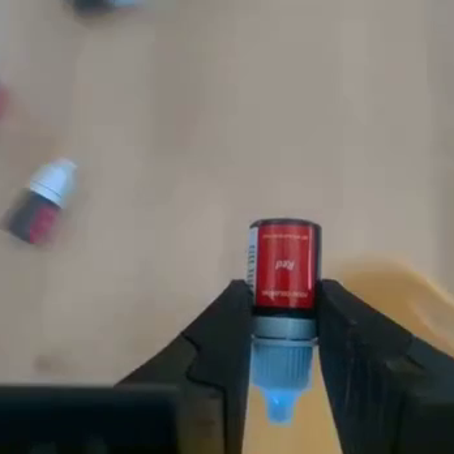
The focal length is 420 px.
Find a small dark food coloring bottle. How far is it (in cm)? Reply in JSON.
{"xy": [34, 214], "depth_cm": 21.7}
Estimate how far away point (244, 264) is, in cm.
25.0
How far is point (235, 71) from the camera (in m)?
0.272
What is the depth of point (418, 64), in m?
0.299
